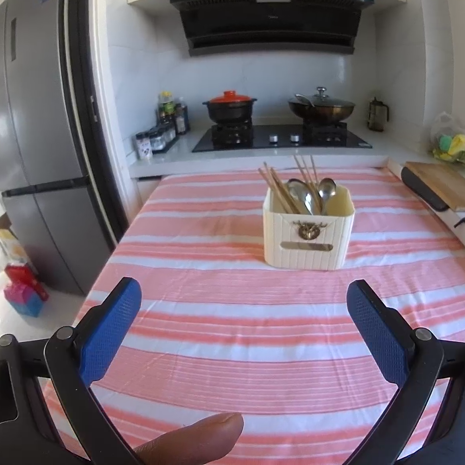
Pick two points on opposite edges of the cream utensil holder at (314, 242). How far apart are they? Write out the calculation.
Actual size ≈ 15.5 cm
Edges: (263, 230), (351, 227)
Apparent size = √((351 - 263)² + (230 - 227)²) = 88 px
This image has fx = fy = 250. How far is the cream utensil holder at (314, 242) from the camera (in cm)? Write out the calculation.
Depth = focal length × actual size / apparent size = 250 × 15.5 / 88 = 44.0 cm
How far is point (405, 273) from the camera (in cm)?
40.3
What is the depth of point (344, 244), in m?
0.410
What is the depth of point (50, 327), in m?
1.049
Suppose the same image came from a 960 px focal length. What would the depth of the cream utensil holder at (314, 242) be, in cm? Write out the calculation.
Depth = focal length × actual size / apparent size = 960 × 15.5 / 88 = 169.1 cm
